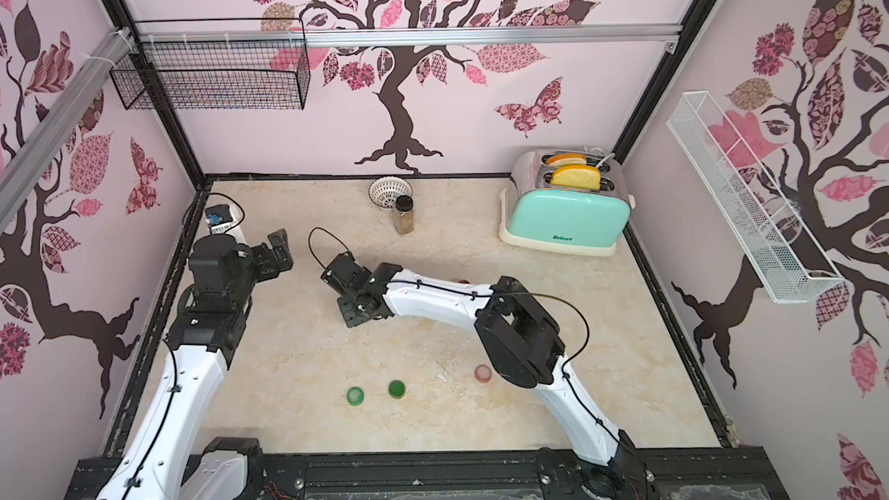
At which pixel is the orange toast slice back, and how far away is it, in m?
(561, 159), 0.985 m
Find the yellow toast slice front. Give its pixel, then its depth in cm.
(582, 177), 95.3 cm
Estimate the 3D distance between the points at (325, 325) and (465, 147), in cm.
62.5
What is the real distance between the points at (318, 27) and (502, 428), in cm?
90.3
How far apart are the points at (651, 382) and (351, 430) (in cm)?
60.6
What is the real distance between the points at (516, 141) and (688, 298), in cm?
55.1
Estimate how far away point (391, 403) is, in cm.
84.4
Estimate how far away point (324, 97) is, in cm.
108.3
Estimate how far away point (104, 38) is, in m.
0.861
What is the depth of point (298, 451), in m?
0.796
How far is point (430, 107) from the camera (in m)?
1.113
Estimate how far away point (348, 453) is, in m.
0.793
